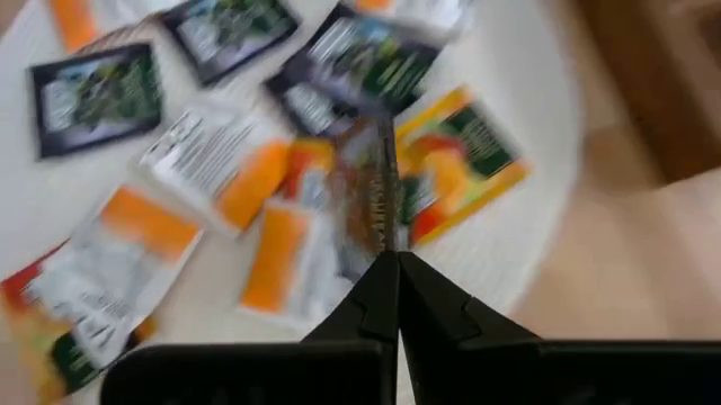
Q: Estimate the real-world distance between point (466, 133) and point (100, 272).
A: 224 mm.
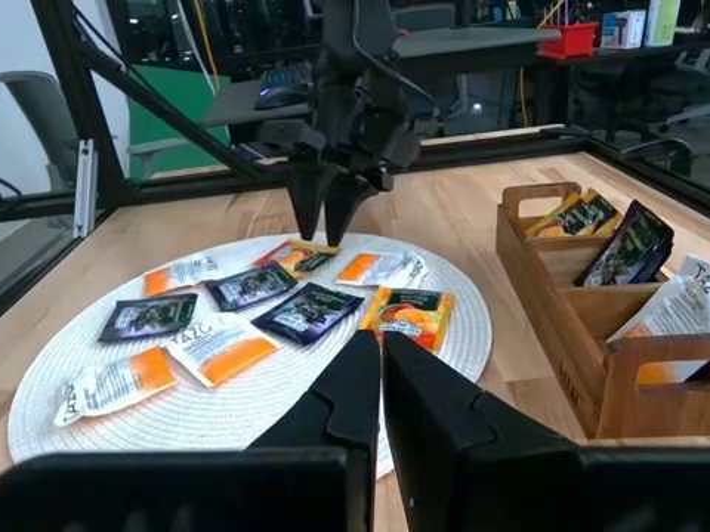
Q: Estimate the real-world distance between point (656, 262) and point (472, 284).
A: 149 mm.
